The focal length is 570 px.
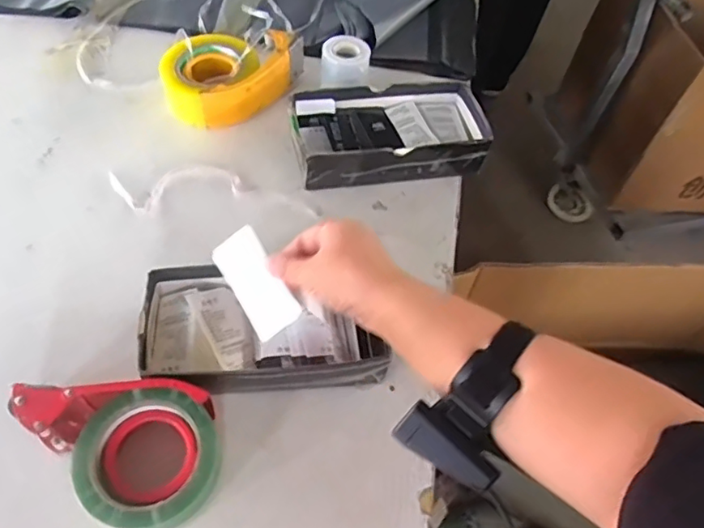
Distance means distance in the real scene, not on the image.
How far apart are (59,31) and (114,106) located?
0.174 meters

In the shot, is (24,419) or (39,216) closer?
(24,419)

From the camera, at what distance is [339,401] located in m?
0.516

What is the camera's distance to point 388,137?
0.693 meters

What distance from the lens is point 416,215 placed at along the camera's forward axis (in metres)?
0.640

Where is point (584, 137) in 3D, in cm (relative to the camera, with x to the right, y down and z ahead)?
(65.6, -35.8, 164.4)

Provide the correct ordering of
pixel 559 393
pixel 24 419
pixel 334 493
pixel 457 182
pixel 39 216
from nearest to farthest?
pixel 559 393 → pixel 24 419 → pixel 334 493 → pixel 39 216 → pixel 457 182

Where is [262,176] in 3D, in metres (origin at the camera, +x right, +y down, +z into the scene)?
(-0.106, -0.104, 0.676)

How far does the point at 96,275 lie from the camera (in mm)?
580

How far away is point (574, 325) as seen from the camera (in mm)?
1120

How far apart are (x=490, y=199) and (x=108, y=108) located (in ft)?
4.815

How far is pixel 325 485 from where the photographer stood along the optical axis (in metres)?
0.481

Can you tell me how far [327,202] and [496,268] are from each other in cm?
43.1

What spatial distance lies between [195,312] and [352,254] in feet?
0.538

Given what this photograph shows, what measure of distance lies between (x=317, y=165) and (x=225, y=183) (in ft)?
0.366

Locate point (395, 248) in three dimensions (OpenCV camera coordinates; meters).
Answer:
(0.047, -0.017, 0.628)

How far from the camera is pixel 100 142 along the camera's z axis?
2.223 feet

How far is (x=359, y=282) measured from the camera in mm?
422

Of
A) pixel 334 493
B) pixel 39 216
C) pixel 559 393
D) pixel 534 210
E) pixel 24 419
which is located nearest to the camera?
pixel 559 393

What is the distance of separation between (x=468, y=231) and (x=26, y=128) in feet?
5.197

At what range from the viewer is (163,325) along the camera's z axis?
1.717 ft

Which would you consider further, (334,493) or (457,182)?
(457,182)

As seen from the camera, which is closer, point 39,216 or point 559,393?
point 559,393
